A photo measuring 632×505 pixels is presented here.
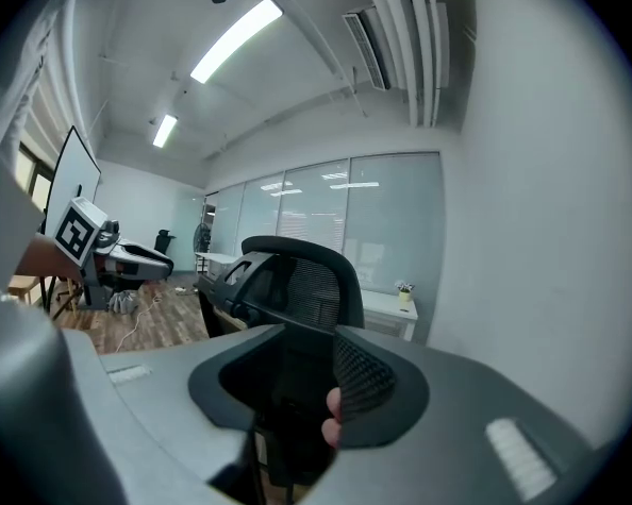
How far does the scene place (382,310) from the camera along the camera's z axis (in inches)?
42.69

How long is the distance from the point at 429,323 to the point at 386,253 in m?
0.86

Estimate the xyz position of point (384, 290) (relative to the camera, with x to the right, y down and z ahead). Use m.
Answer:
(0.734, 0.410, 1.641)

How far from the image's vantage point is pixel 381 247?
1.69 meters

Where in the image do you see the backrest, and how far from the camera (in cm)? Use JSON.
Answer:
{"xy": [297, 283], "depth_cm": 30.3}

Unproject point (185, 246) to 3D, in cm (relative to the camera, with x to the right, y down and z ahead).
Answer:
(-356.5, -16.3, 368.3)

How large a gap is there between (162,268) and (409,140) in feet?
7.59

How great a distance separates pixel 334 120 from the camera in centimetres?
201.7

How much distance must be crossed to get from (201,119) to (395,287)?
172.31 inches

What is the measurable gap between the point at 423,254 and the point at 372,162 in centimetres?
121.9

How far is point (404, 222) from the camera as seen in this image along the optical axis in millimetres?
1578

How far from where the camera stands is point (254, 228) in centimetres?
271.5

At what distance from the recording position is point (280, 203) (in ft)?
8.01

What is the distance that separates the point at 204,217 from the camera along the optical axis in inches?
155.49

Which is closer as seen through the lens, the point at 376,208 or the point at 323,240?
the point at 376,208

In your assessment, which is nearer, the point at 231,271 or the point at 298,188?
the point at 231,271

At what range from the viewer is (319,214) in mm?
2085
